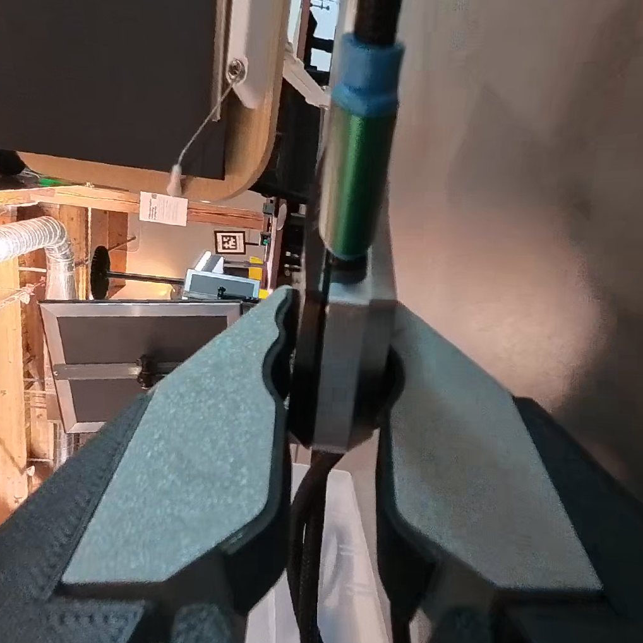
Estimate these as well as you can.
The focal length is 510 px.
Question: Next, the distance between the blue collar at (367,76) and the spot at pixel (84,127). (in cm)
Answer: roughly 36.0 centimeters

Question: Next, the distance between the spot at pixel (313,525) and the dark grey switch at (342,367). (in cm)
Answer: roughly 7.5 centimeters

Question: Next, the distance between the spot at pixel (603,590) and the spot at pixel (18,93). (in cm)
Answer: roughly 49.1 centimeters

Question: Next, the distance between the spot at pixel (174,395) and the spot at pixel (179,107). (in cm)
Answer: roughly 29.0 centimeters

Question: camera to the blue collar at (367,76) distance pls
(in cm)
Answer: roughly 7.5 centimeters

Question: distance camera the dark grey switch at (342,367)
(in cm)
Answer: roughly 9.4 centimeters

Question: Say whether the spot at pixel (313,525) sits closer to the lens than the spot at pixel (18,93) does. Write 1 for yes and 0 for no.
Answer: 1

